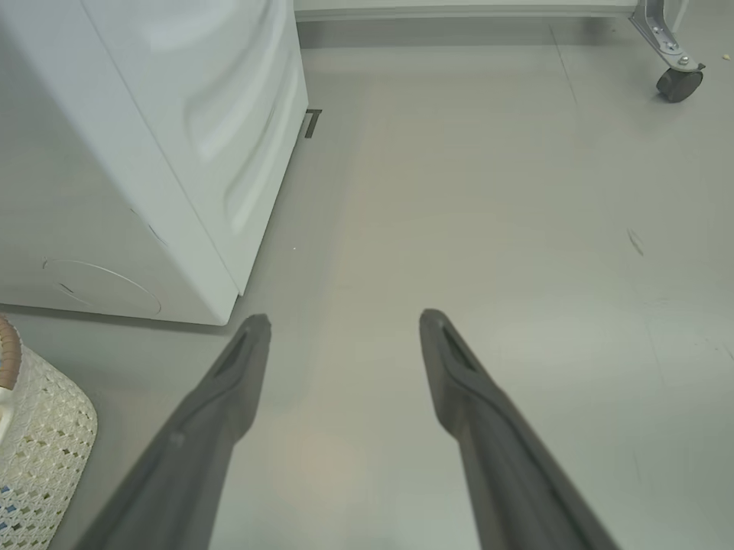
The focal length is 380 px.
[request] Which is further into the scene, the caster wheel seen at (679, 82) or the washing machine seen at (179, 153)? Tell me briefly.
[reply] My answer is the caster wheel.
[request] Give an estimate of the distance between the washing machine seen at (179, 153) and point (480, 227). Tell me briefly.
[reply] 35.3 cm
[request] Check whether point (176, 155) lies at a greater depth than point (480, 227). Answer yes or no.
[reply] no
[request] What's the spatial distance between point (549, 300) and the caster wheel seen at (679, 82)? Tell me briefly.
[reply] 46.8 cm
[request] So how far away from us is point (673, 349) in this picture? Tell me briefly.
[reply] Looks like 38.5 cm.
